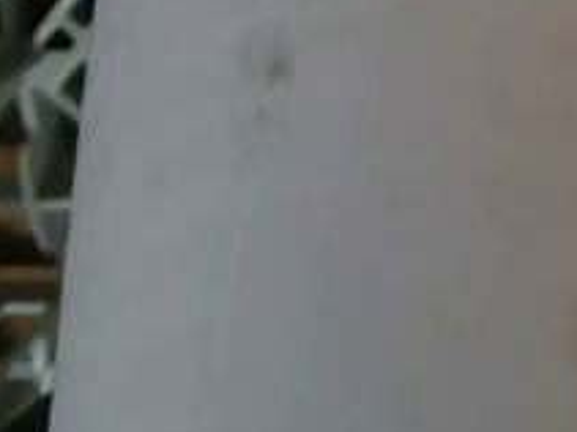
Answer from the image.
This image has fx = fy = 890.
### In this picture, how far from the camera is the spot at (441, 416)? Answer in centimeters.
6.3 centimeters

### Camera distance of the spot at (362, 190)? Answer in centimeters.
6.8 centimeters

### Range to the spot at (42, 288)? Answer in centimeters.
27.5 centimeters

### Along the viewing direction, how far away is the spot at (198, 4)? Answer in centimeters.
7.9 centimeters

